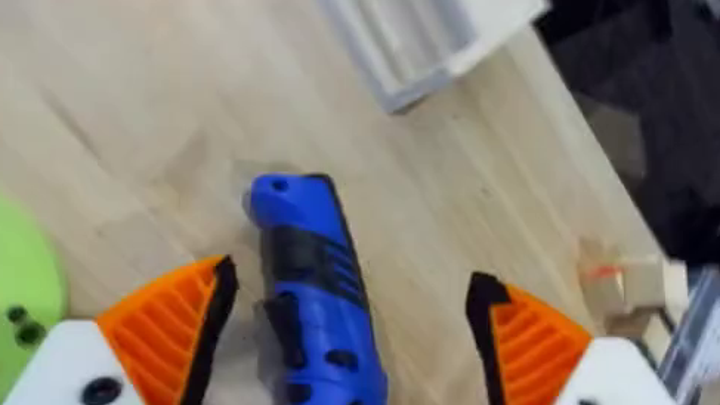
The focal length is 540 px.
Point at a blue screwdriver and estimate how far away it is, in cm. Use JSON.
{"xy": [306, 238], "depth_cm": 24.5}
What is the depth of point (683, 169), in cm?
231.5
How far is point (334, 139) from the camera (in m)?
0.299
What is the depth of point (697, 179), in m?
2.367
